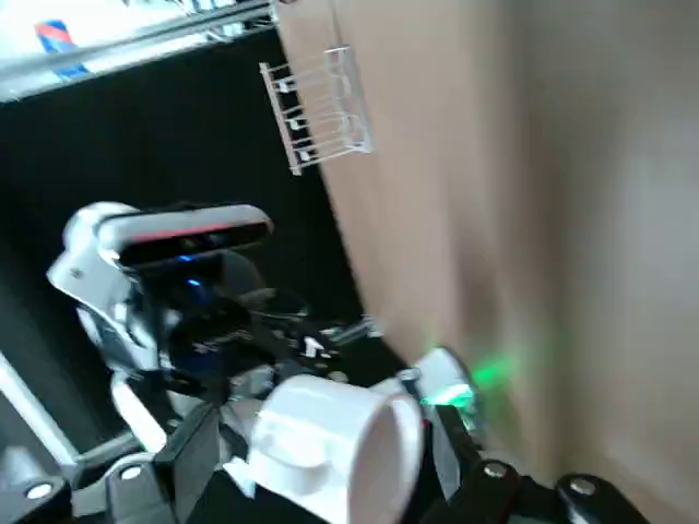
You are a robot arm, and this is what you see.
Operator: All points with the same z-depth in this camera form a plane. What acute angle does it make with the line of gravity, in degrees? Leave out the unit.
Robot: 14
